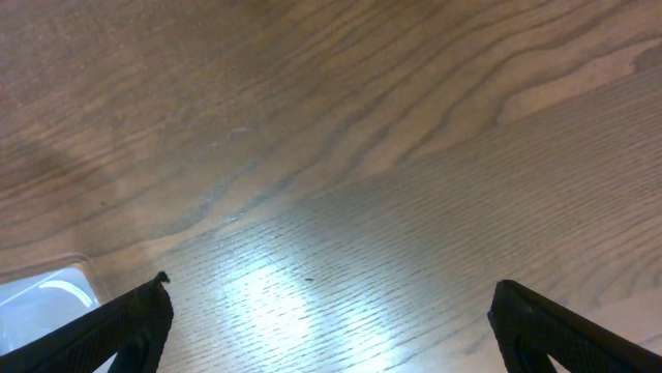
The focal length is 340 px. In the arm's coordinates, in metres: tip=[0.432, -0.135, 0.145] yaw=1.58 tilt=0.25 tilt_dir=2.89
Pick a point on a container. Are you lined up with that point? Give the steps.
Container: at (41, 295)
Going straight down, the gripper lands at: (315, 193)
Offset right in the image ≈ -0.209 m
Offset up in the image ≈ -0.079 m
Image right, in the arm's axes = (cos(yaw), sin(yaw)) = (cos(1.58), sin(1.58)) = (-0.009, 1.000)
Image up, in the arm's axes = (-sin(yaw), cos(yaw)) = (-1.000, -0.009)
Move = offset right * image right + offset up * image up = -0.209 * (-0.009, 1.000) + (-0.079) * (-1.000, -0.009) = (0.081, -0.208) m
New position = tip + move = (0.432, -0.135) + (0.081, -0.208) = (0.513, -0.343) m
Distance to move = sqrt(0.081^2 + (-0.208)^2) = 0.223 m
Lined up (within 0.02 m)? 0.223 >= 0.02, so no
